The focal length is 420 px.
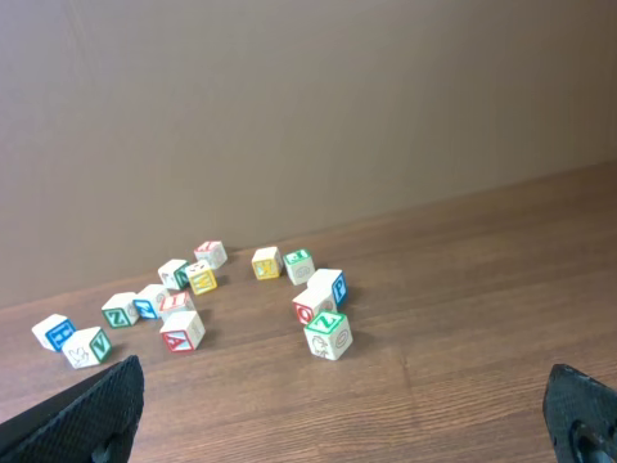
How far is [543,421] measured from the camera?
0.269 meters

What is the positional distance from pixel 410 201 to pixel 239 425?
1.362 ft

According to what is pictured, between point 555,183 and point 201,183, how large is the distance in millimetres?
524

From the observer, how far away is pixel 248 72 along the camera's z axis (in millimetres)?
552

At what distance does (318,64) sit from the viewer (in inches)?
21.61

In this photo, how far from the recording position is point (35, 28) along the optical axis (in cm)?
52.7

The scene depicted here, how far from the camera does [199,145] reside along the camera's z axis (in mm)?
592

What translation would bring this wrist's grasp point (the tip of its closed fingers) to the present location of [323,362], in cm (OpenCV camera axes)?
(0.6, 8.5, 28.7)

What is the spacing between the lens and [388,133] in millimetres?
588

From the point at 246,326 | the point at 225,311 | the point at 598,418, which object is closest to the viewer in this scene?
the point at 598,418

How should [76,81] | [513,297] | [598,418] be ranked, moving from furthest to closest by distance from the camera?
[76,81] → [513,297] → [598,418]

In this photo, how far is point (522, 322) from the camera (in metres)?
0.359

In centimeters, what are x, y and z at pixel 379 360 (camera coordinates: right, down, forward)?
(6.4, 11.4, 36.4)

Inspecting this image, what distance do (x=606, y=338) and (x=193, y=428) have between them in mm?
344

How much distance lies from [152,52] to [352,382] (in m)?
0.464

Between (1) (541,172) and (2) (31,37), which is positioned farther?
(1) (541,172)

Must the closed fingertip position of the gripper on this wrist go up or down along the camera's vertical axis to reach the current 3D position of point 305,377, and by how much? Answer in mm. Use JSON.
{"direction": "down", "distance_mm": 95}

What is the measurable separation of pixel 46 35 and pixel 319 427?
54.9 centimetres

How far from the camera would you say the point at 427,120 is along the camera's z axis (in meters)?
0.582

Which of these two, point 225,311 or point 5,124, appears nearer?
point 225,311

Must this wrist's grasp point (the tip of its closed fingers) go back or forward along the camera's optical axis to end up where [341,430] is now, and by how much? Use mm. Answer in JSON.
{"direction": "forward", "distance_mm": 215}

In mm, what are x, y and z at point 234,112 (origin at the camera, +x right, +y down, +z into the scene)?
(-98, -161, 574)

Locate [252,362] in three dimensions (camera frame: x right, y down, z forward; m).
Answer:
(-0.053, 0.126, 0.408)

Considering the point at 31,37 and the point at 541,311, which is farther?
the point at 31,37

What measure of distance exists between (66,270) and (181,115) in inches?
12.19

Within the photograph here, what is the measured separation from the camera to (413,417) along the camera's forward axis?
0.303 meters

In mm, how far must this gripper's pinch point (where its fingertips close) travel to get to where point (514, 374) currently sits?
275
